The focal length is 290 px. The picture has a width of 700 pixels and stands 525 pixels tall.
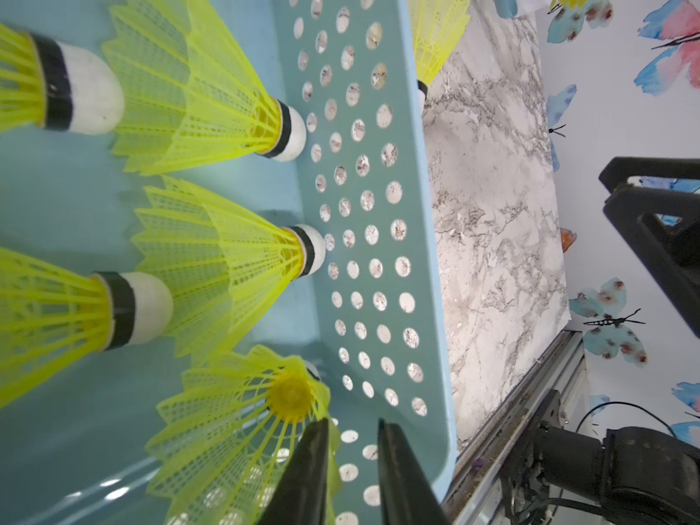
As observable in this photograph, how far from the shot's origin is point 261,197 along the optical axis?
15.4 centimetres

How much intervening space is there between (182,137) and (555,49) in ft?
2.261

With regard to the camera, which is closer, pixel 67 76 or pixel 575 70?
pixel 67 76

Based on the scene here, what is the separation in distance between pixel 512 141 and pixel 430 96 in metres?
0.203

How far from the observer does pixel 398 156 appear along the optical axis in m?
0.119

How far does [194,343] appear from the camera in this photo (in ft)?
0.397

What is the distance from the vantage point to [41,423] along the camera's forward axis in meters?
0.097

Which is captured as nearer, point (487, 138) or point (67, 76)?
point (67, 76)

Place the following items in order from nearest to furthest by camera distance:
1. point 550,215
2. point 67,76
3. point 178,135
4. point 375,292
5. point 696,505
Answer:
point 67,76 < point 178,135 < point 375,292 < point 696,505 < point 550,215

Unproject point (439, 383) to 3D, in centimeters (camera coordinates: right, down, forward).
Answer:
(3.6, 4.5, 11.7)

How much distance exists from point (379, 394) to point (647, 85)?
0.644 metres

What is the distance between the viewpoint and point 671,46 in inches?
17.55

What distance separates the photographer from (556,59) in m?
0.543

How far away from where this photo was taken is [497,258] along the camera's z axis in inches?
14.12

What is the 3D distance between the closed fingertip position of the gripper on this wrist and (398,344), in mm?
45

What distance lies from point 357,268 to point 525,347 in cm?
36.4

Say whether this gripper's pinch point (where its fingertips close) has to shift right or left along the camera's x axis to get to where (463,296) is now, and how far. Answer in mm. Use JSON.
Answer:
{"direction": "right", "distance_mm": 116}

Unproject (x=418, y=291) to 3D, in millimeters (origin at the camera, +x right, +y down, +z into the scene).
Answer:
(28, 11, 120)

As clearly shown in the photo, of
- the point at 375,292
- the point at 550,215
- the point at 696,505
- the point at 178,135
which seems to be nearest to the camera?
the point at 178,135

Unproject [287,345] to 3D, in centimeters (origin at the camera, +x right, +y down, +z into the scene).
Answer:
(-3.4, 4.2, 15.9)

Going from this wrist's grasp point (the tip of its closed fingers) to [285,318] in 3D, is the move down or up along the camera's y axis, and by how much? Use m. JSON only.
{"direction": "up", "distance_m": 0.023}

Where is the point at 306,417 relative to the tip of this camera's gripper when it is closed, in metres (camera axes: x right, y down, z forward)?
(-0.019, 0.010, 0.030)

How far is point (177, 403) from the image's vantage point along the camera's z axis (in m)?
0.121

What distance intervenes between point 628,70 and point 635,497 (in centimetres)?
56.9

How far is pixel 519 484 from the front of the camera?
0.321 m

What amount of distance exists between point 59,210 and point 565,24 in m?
0.742

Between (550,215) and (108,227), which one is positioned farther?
(550,215)
